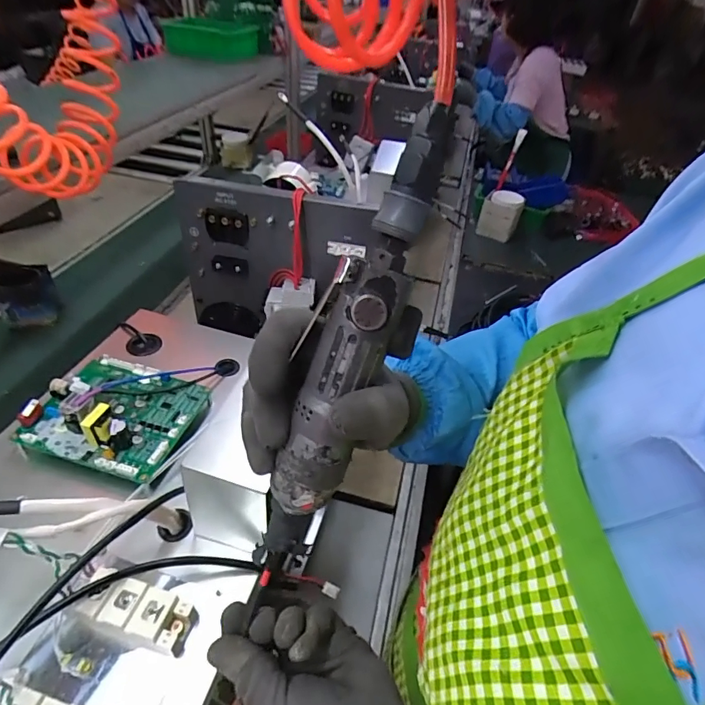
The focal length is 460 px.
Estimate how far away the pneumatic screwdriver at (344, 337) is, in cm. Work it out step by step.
Edges: (435, 102), (272, 569)
True size across the line of sight ~ 26.6 cm
Size in the image = sqrt((435 - 272)**2 + (569 - 102)**2) = 495 px
Depth = focal length * true size / size in the image = 460 * 26.6 / 495 = 24.7 cm
